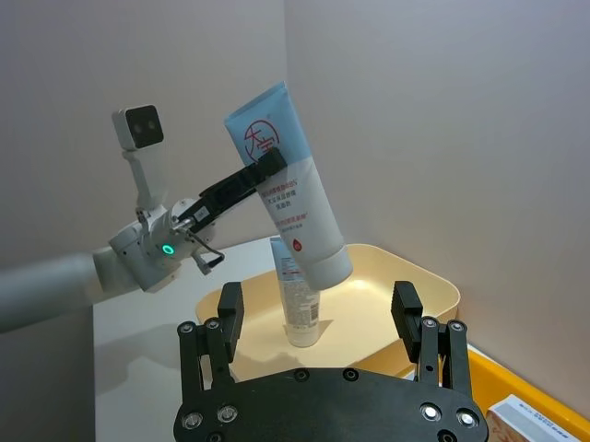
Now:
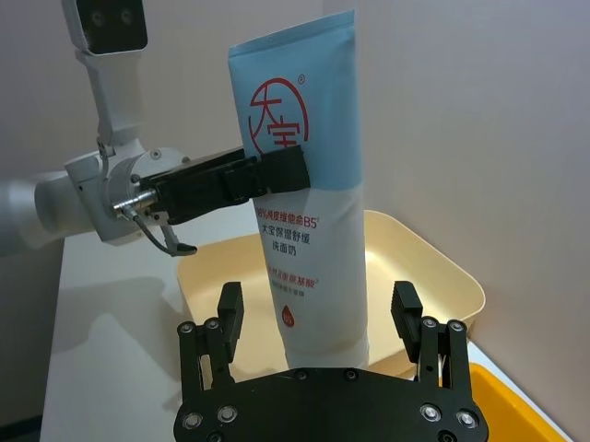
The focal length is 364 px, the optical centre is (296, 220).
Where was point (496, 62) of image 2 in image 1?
[424, 110]
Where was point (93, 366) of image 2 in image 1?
[133, 400]
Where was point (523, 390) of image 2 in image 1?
[509, 372]
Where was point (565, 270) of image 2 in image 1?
[510, 256]
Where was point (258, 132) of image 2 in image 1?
moved
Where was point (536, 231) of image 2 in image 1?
[483, 230]
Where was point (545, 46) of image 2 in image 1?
[452, 94]
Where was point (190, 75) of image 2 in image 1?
[191, 155]
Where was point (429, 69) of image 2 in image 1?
[380, 122]
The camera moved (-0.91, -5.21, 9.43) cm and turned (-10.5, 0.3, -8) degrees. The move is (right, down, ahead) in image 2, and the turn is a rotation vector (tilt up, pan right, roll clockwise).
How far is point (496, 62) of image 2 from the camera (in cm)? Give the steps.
In image 1: (424, 110)
Lens distortion: small
With the camera's turn undone = (424, 110) rotated by (10.5, -0.3, 8) degrees = (451, 53)
Shift in x = 451 − 496 = -45 px
Pixels from centre = 451 − 296 = 155 px
Depth = (focal length × move right − pixels from centre × move ahead) / shift = (364 × (-0.91) − 155 × 9.43) / (-45) = (-331.24 − 1461.65) / (-45) = -1792.89 / (-45) = 39.8 cm
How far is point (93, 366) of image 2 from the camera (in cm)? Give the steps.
In image 1: (133, 400)
Lens distortion: small
With the camera's turn undone = (133, 400) rotated by (10.5, -0.3, 8) degrees = (124, 301)
Shift in y = 301 − 366 = -65 px
Pixels from centre = 301 − 220 = 81 px
Depth = (focal length × move down − pixels from centre × move ahead) / shift = (364 × (-5.21) − 81 × 9.43) / (-65) = (-1896.44 − 763.83) / (-65) = -2660.27 / (-65) = 40.9 cm
